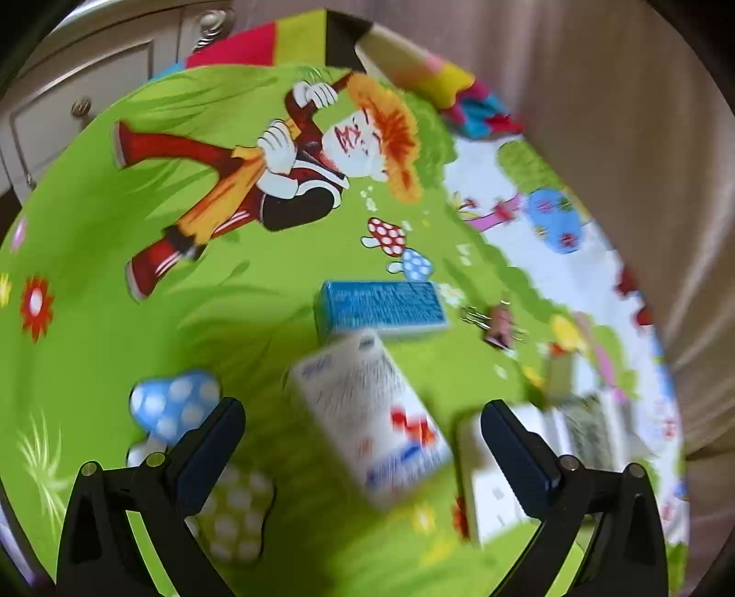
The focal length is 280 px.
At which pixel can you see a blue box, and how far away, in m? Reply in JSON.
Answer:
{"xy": [381, 307], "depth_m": 0.142}

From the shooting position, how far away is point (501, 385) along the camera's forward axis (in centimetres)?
18.0

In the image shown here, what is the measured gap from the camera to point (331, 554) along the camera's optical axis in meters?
0.101

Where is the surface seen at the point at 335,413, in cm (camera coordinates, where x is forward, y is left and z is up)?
(9.9, 1.0, -3.5)

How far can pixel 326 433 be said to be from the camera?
0.096 m

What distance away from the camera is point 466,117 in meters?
0.268

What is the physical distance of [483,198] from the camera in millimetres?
293

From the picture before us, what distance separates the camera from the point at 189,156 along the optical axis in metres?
0.128

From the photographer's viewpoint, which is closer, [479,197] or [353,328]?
[353,328]

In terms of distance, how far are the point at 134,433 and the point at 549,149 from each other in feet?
1.662

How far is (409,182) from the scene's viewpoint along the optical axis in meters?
0.241

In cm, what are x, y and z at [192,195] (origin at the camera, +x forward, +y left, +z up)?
(13.7, 10.3, 7.4)

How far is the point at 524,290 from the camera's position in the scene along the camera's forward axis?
0.243 metres

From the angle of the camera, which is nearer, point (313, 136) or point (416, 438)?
point (416, 438)

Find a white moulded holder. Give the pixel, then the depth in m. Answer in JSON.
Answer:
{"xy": [496, 481], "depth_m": 0.132}

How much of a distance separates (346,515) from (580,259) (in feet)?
1.268

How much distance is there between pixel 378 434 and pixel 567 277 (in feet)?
1.082

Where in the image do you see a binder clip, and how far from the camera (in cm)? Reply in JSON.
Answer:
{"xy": [498, 326], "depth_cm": 18.2}

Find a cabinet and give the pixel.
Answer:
[82,106]

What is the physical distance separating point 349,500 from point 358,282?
110mm

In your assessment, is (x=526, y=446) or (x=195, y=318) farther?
(x=195, y=318)
